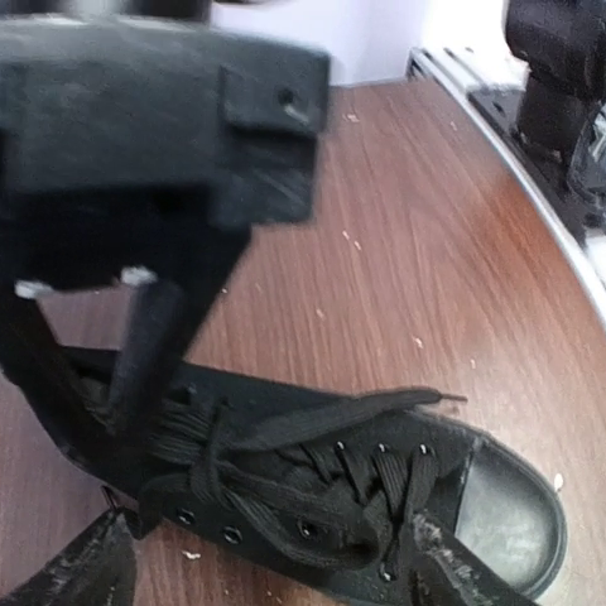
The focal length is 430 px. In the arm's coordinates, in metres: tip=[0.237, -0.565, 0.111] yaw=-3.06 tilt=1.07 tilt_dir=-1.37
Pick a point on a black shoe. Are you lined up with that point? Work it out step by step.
Black shoe: at (308, 482)
Where the gripper would land if it went straight down: (295, 551)
Gap right in the picture ≈ 0.005 m
Gap up in the picture ≈ 0.024 m
Picture right, in the arm's axes = (cos(yaw), sin(yaw)) = (cos(-3.06), sin(-3.06)) = (-0.997, -0.082)
Picture up, in the arm's axes = (-sin(yaw), cos(yaw)) = (0.082, -0.997)
Move = gap right × picture right + gap up × picture up = 0.005 × (-0.997, -0.082) + 0.024 × (0.082, -0.997) = (-0.003, -0.024) m
Goal = tip + move = (0.237, -0.565) + (-0.003, -0.024) = (0.234, -0.589) m
Distance to move = √((-0.003)² + (-0.024)²) = 0.024 m
Lined up (within 0.02 m)? 0.024 ≥ 0.02, so no
